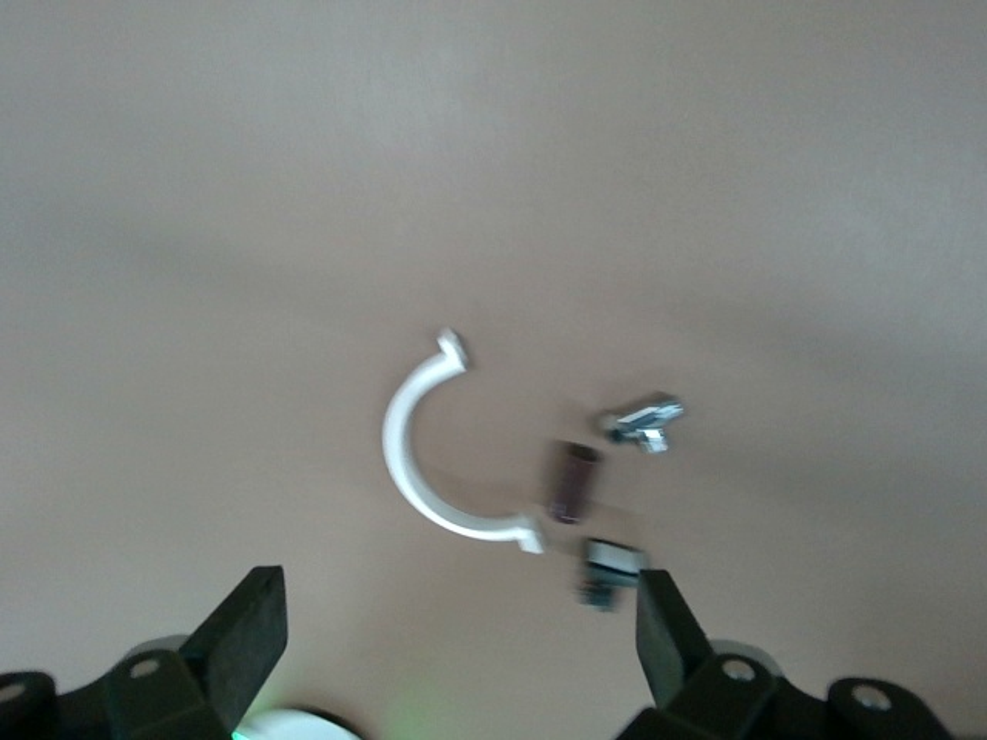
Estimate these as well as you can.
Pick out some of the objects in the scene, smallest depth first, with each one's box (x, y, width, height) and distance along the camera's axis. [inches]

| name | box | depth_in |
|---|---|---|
| shiny metal fitting | [598, 393, 87, 62] | 18.4 |
| white curved plastic handle | [382, 328, 162, 225] | 18.8 |
| dark brown cylinder | [549, 442, 54, 82] | 18.8 |

